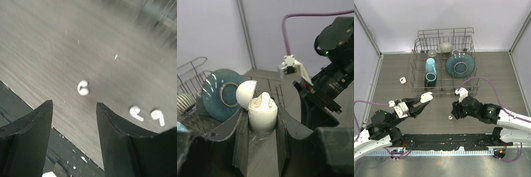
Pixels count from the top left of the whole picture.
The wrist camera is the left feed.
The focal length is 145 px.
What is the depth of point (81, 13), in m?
0.288
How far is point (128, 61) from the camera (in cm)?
27.0
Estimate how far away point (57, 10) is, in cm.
30.0
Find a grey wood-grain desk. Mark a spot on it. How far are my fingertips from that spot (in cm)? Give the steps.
Where the fingertips would meet: pixel (73, 105), depth ≈ 14.9 cm
Grey wood-grain desk: pixel (31, 44), depth ≈ 31.3 cm
Ahead = object depth - fingertip depth = 31.3 - 14.9 = 16.4 cm
Right of the fingertips ≈ -9.4 cm
Down from the fingertips ≈ -11.3 cm
Distance = √(ahead² + right² + down²) = √(16.4² + (-9.4)² + (-11.3)²) = 22.0 cm
